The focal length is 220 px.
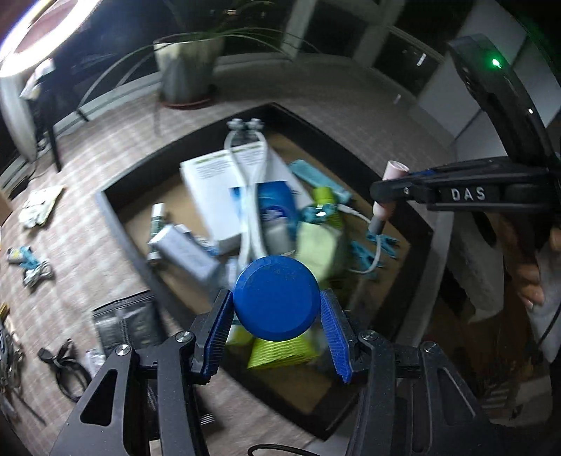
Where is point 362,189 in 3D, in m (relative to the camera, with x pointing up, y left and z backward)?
(0.072, -0.132, -0.316)

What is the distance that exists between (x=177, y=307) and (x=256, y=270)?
0.09 m

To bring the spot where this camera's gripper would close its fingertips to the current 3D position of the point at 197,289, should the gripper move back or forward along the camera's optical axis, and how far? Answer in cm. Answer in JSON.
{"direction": "forward", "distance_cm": 7.3}

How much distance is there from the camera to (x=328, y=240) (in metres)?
0.21

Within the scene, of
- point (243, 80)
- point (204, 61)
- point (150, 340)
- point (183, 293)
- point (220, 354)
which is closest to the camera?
point (220, 354)

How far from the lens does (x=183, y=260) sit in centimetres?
14.9

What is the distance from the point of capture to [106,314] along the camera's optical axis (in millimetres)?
156

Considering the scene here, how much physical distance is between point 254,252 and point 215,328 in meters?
0.10

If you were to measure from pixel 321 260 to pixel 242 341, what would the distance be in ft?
0.33

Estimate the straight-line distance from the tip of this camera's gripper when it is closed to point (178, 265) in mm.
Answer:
81

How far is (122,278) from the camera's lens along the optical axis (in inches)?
7.37

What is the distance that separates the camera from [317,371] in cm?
19.5

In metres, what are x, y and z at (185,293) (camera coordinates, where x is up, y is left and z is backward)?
(-0.059, 0.095, -0.201)

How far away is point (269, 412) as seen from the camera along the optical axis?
0.540 ft

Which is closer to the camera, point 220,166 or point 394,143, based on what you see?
point 220,166

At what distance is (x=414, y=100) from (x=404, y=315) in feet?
3.94

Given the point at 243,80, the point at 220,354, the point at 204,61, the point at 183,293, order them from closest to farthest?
1. the point at 220,354
2. the point at 183,293
3. the point at 204,61
4. the point at 243,80

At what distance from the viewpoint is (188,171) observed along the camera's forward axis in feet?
0.74

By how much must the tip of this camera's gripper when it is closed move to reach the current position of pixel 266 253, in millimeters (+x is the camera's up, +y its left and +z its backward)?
(18, 10, -66)

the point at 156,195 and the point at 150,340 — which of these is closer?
the point at 150,340

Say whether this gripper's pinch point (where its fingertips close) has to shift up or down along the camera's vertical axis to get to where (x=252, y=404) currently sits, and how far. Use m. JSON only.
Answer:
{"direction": "down", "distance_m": 0.134}

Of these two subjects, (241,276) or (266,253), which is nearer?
(241,276)

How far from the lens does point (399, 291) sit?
9.32 inches

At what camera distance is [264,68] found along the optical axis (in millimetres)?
492

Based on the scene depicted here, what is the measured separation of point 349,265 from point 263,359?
6.07 inches

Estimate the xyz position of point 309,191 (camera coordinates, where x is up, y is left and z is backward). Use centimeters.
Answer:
(6.2, -4.4, -29.4)

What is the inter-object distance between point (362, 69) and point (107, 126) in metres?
1.13
